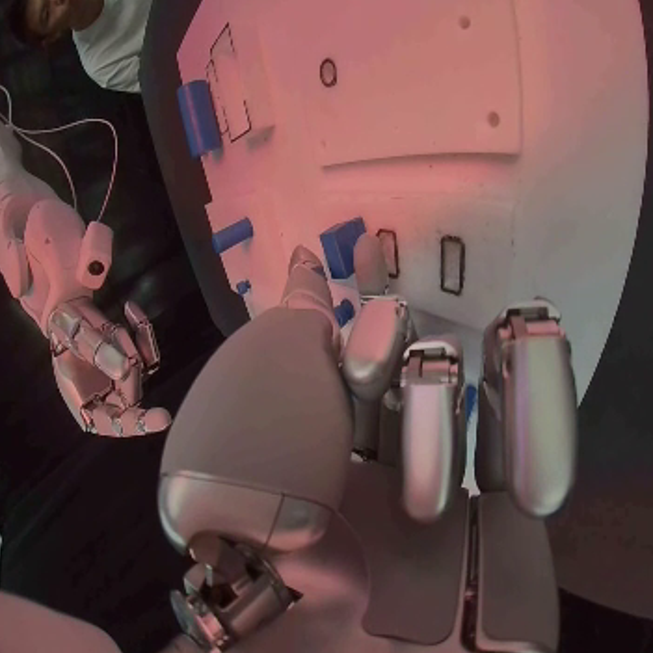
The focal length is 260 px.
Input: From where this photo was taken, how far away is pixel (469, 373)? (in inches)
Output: 5.3 in.
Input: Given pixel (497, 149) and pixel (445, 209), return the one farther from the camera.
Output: Pixel (445, 209).
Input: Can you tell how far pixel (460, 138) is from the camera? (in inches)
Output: 3.2 in.
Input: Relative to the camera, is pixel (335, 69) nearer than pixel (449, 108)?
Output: No.
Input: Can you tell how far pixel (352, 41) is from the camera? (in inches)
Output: 3.5 in.
